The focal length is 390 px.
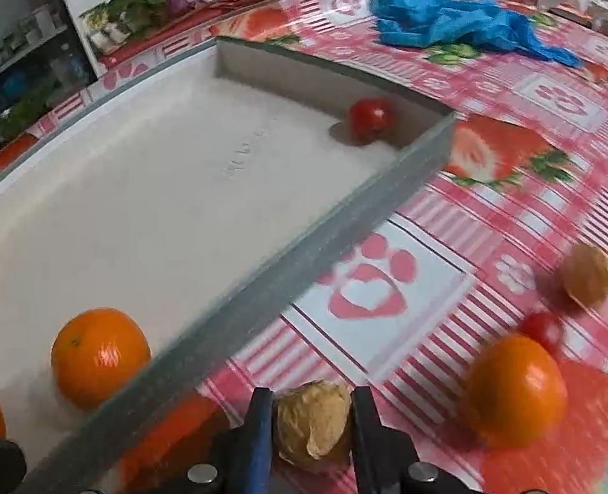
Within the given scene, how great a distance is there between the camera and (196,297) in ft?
0.515

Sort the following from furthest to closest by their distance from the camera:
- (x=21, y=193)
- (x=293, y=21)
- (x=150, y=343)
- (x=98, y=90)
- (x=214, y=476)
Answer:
(x=293, y=21), (x=98, y=90), (x=21, y=193), (x=150, y=343), (x=214, y=476)

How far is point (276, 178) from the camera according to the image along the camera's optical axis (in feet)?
0.651

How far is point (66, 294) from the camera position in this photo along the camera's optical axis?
169mm

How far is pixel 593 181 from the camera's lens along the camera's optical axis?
0.606 feet

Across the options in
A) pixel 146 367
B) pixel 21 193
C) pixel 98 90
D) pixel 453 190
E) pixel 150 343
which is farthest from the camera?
pixel 98 90

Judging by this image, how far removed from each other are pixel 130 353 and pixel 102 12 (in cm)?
168.3

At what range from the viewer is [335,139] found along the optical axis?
0.214 metres

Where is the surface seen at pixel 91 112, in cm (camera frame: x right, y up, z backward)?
(-15.0, 10.2, -23.6)

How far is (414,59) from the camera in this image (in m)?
0.293

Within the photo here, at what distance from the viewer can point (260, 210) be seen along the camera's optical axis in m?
0.185

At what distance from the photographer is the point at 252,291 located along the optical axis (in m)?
0.125

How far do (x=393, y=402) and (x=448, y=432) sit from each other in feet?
0.073

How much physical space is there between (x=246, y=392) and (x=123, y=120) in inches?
8.93

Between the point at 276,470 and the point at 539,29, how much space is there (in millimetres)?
540

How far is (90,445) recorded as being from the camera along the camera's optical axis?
0.099 m

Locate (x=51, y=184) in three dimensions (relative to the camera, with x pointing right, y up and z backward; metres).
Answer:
(-0.181, 0.052, -0.234)

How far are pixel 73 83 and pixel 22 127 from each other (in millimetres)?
248

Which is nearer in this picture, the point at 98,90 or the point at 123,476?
the point at 123,476

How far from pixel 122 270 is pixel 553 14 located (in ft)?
2.111

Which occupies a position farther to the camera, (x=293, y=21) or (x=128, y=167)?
(x=293, y=21)

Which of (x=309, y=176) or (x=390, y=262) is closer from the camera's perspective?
(x=390, y=262)

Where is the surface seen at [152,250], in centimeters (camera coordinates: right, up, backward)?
(-7.3, 0.0, -17.8)
